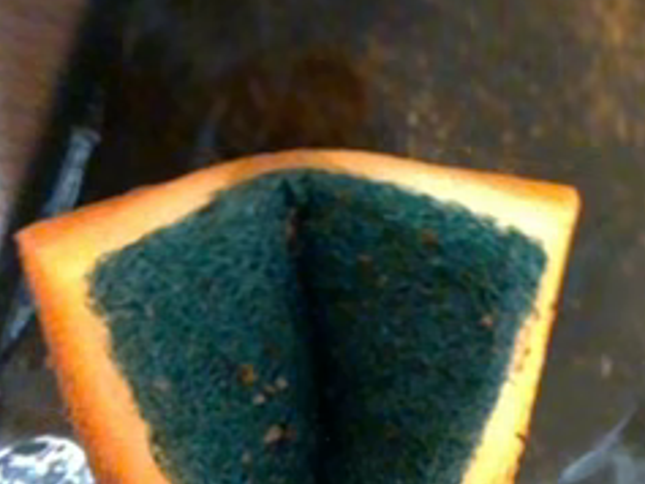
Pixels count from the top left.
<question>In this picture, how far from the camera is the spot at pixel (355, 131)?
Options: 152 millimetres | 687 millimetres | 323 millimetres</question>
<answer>152 millimetres</answer>
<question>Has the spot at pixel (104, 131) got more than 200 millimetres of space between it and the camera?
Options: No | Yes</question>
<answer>No</answer>
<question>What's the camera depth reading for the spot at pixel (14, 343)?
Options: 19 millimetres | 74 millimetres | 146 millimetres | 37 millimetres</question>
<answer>146 millimetres</answer>
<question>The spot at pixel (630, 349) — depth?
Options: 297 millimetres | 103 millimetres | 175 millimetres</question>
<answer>175 millimetres</answer>
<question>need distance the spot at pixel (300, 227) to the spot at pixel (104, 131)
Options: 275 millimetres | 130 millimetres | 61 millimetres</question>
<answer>61 millimetres</answer>
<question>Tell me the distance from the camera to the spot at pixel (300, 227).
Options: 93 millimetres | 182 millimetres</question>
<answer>93 millimetres</answer>
